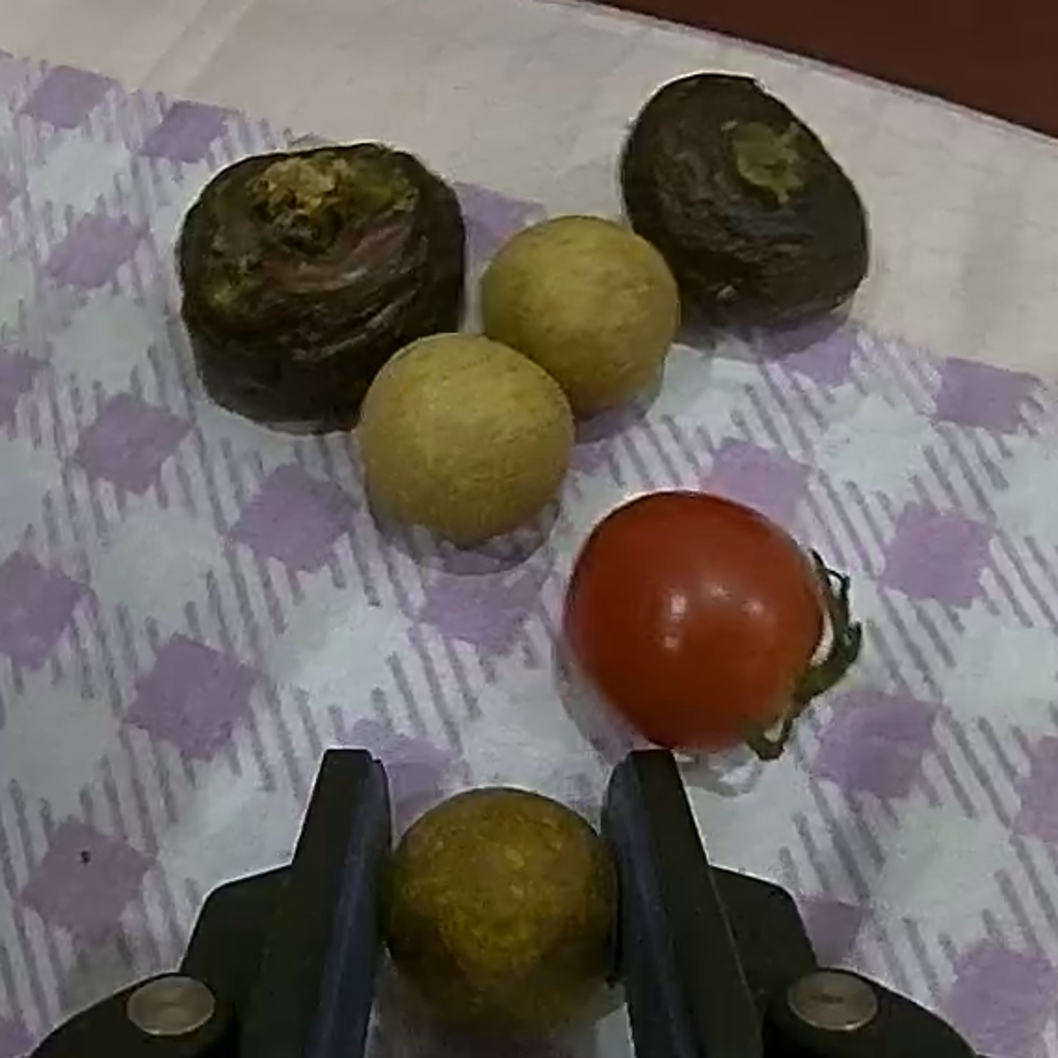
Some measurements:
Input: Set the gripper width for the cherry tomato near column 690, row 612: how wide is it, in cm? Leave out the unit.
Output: 2.9
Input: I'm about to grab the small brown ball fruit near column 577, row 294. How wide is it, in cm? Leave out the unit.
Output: 2.4
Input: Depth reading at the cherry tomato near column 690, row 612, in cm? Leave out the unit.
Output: 11.4
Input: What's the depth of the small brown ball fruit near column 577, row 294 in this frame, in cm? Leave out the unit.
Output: 13.5
